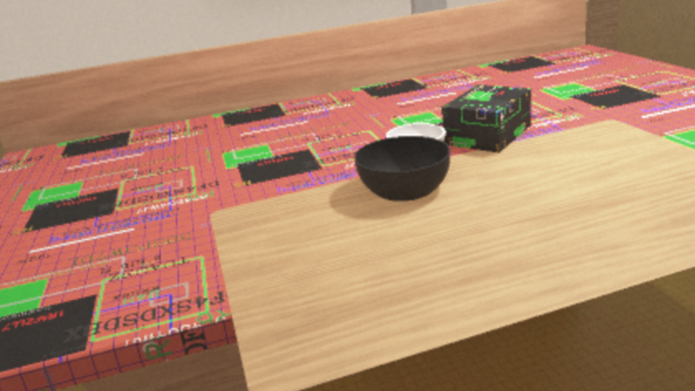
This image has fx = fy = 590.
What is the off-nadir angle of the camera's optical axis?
65 deg.
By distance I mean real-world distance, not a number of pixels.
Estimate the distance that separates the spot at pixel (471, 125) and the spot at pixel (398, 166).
122 mm.
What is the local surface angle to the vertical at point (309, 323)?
90 deg.
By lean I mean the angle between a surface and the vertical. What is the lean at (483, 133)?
0 deg.
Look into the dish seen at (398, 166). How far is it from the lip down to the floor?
43 mm.
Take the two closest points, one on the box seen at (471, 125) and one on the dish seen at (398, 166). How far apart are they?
85 mm.
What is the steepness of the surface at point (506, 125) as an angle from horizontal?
90 deg.
